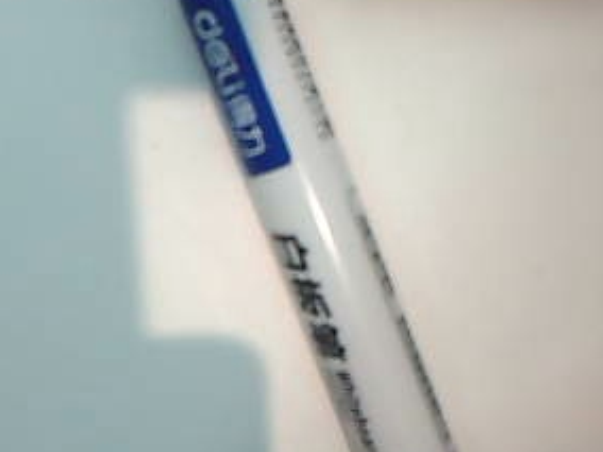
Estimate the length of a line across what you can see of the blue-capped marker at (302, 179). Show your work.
Real size ~ 1.5 cm
Edge pixels: (253, 199), (346, 163)
Apparent size = sqrt((346 - 253)**2 + (199 - 163)**2) = 100 px
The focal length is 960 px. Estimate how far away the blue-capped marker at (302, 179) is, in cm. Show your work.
Distance = focal length * real size / apparent size = 960 * 1.5 / 100 = 14.4 cm
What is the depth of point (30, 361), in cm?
15.6
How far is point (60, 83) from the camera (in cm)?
15.2
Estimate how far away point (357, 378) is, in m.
0.147
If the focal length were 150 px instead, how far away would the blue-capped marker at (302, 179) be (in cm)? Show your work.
Distance = focal length * real size / apparent size = 150 * 1.5 / 100 = 2.2 cm
